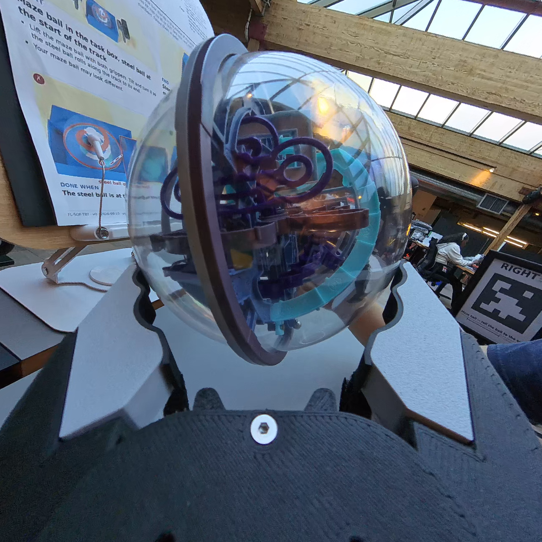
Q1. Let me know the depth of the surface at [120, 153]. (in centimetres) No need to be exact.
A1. 25 cm

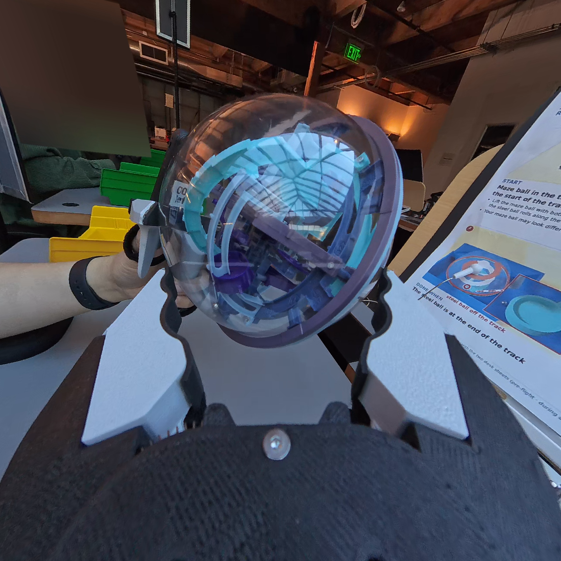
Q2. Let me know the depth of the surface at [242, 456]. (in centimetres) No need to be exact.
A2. 5 cm

